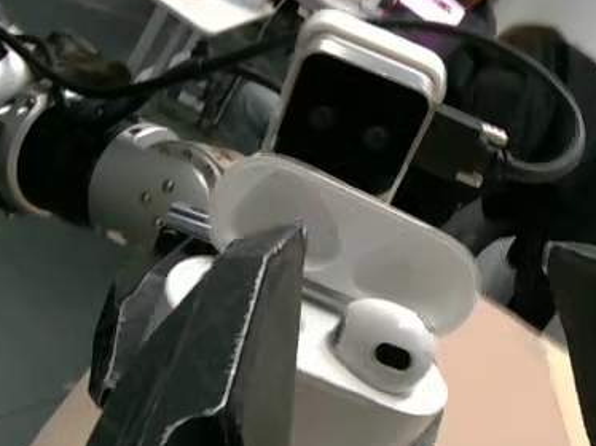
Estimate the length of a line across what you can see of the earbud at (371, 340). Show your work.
True size ≈ 2.2 cm
Opposite edges: (339, 328), (430, 363)
Size in the image = √((430 − 339)² + (363 − 328)²) = 97 px
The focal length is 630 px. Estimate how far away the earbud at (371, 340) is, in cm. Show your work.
Distance = focal length × true size / size in the image = 630 × 2.2 / 97 = 14.3 cm
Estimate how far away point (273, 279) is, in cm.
7.7
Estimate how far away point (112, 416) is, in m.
0.063
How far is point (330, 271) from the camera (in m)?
0.153
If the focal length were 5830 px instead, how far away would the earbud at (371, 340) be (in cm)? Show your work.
Distance = focal length × true size / size in the image = 5830 × 2.2 / 97 = 132.2 cm
